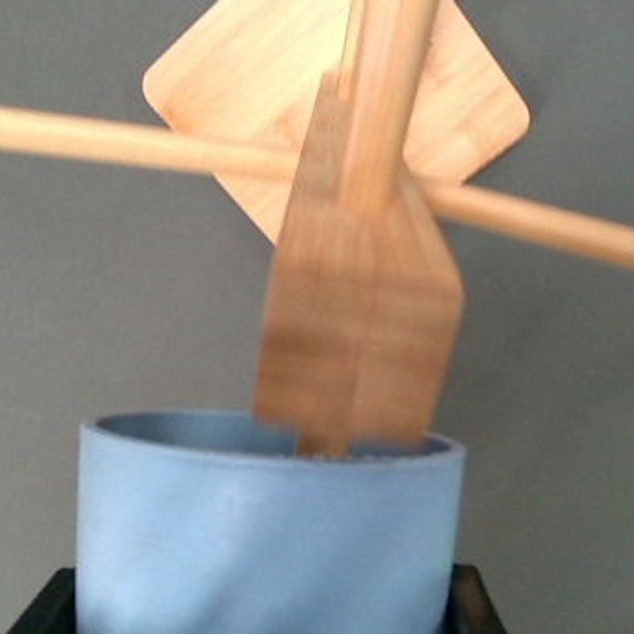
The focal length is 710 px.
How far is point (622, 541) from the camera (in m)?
0.534
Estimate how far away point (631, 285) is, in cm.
45.0
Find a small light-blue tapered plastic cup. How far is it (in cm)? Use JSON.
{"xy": [263, 587], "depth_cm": 10.5}
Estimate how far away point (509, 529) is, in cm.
53.3
